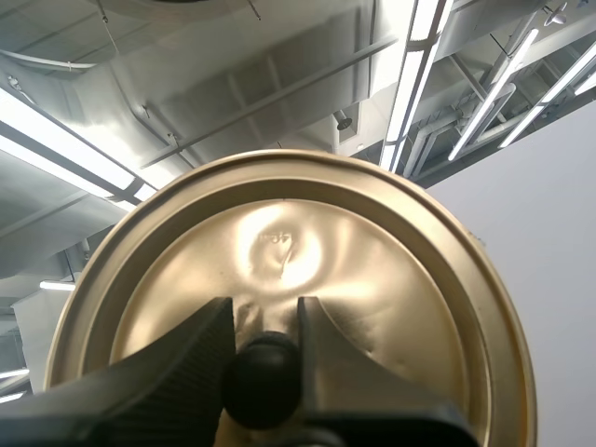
Tell me the distance between the camera and the spot at pixel (308,115). No need to be exact.
~2.2m
Of the spot at pixel (388,337) and the spot at pixel (394,62), which sits deeper in the scene?
the spot at pixel (394,62)
What's the 3D distance the spot at pixel (174,27) to the spot at pixel (49,190)? No need to be exact.
~1.2m
